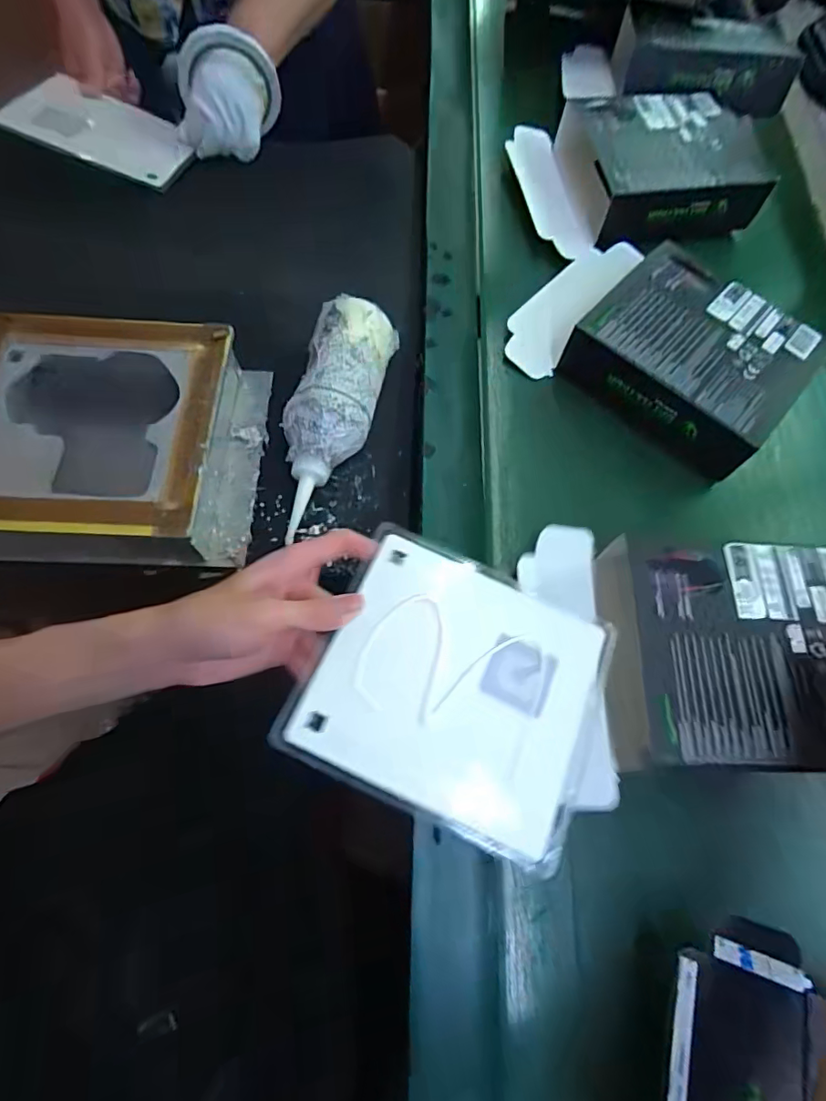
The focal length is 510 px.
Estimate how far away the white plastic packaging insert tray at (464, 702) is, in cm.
31.5
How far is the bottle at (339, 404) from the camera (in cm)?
44.2
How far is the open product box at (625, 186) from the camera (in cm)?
56.8
